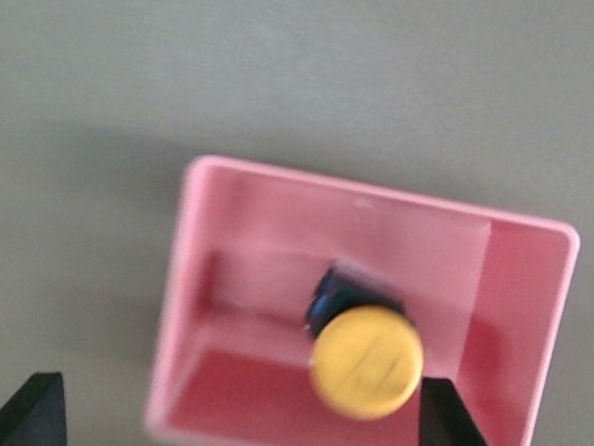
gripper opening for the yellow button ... 38 mm
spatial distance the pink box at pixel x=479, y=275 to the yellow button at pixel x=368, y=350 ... 101 mm
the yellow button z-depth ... 211 mm
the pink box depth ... 289 mm
